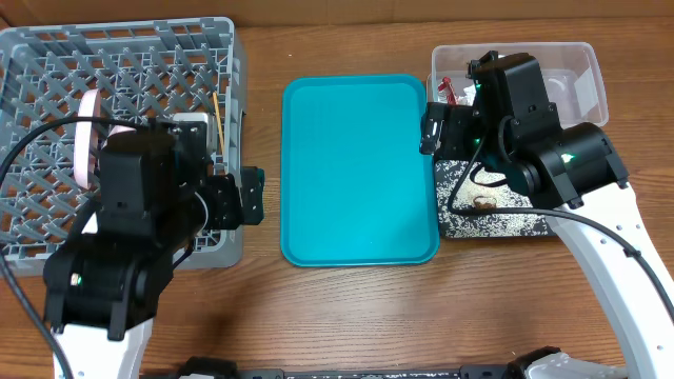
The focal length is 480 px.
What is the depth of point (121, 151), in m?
0.391
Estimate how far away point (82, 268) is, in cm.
36.8
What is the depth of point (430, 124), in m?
0.607
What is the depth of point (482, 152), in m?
0.544
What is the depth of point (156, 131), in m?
0.448
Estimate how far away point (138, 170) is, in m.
0.390
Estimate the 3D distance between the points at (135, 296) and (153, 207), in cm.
8.3
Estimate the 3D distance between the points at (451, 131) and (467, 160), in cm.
4.4
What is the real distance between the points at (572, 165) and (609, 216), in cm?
5.2
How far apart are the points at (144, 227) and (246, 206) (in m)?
0.150
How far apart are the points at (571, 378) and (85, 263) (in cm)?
53.0
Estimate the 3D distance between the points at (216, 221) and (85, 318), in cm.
19.2
